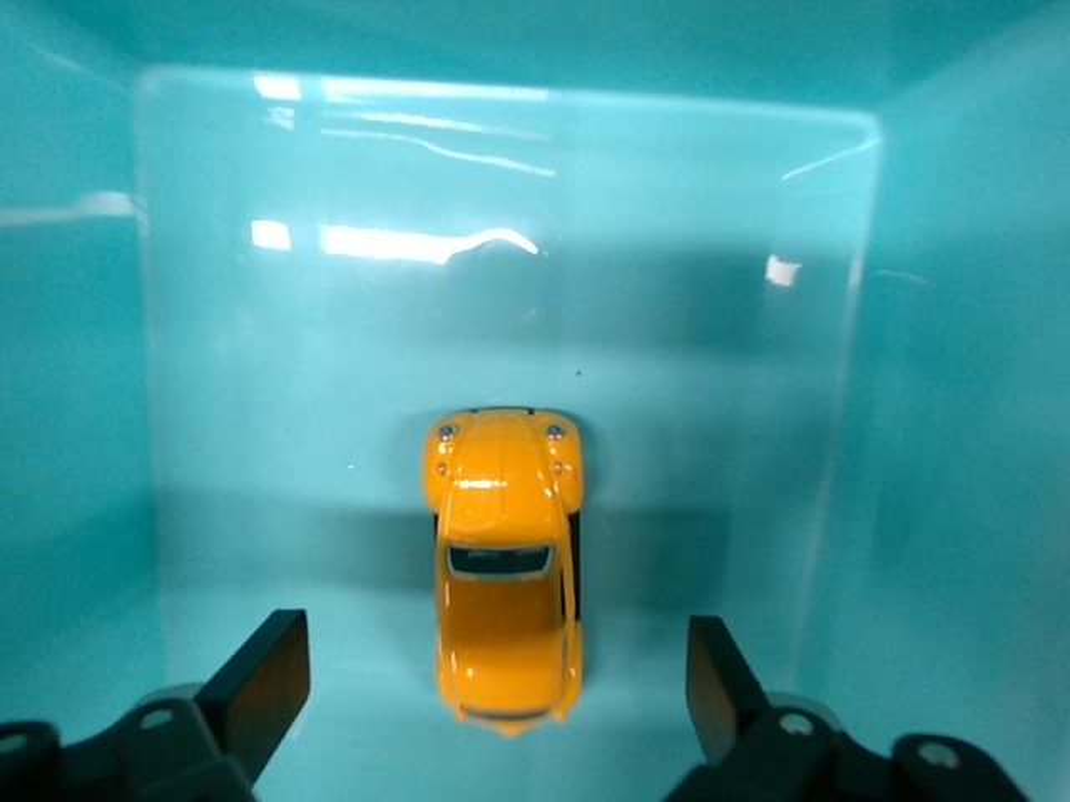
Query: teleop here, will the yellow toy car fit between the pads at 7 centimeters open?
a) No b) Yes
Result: b) Yes
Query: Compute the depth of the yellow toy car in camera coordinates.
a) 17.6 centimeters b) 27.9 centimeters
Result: a) 17.6 centimeters
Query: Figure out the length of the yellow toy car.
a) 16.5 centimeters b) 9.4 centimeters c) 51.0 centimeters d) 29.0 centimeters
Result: b) 9.4 centimeters
